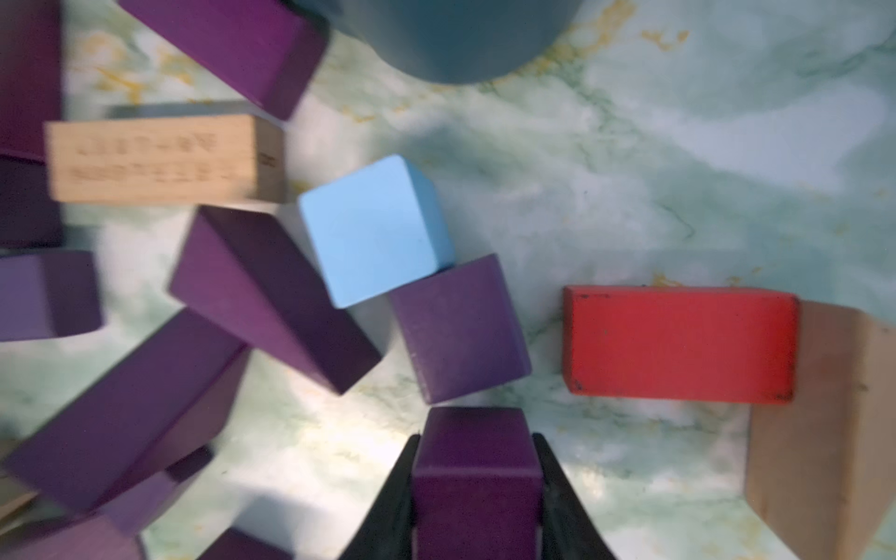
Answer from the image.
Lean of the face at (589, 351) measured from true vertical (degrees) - 88°
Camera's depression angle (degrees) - 81°
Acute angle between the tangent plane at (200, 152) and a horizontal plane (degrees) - 4°
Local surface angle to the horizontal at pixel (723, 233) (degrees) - 0°
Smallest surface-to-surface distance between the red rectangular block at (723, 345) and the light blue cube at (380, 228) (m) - 0.03 m
